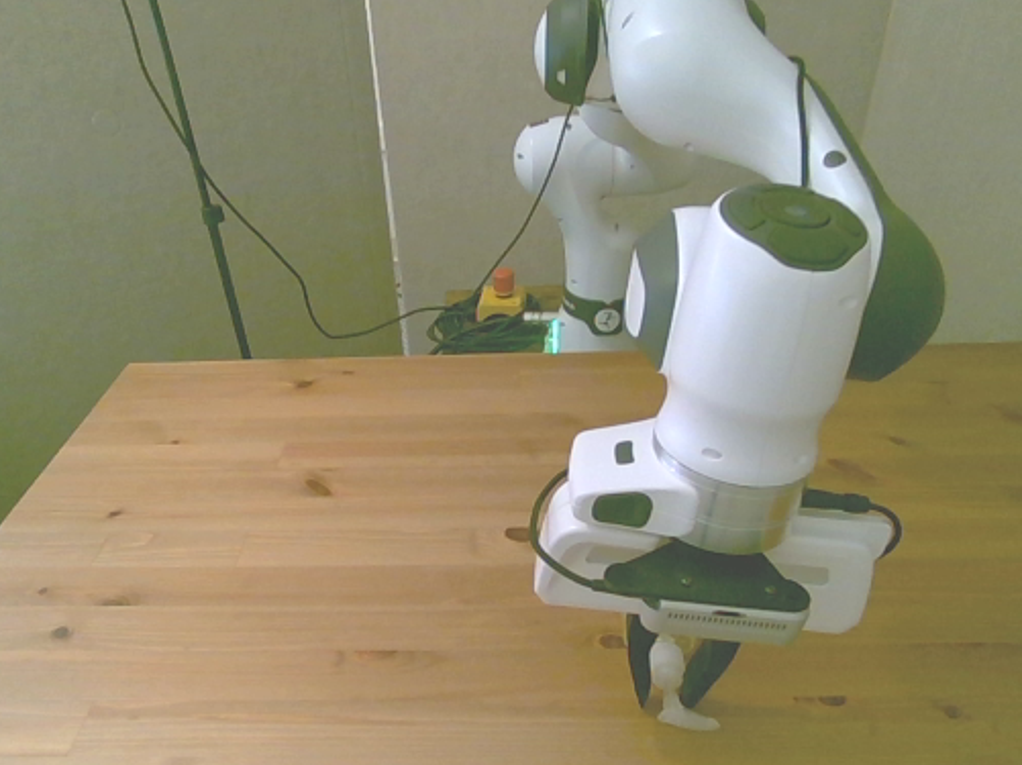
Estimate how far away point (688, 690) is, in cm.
54.3
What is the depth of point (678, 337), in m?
0.406
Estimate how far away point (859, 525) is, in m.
0.459
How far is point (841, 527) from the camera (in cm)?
45.6
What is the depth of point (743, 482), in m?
0.406
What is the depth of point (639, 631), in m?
0.510
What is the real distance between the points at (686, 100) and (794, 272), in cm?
27.4
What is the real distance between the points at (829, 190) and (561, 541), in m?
0.284
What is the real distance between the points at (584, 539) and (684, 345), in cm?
13.2
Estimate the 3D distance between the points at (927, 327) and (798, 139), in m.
0.166
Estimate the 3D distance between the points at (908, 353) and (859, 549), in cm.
11.6
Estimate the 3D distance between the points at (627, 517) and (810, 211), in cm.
18.0
